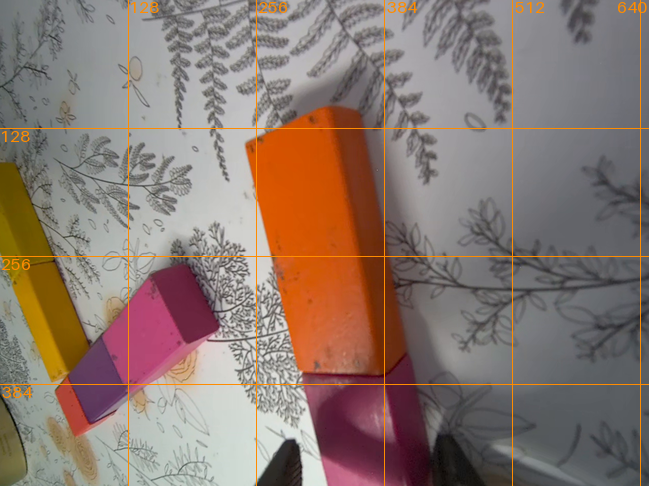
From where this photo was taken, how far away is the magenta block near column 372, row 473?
3.5 in
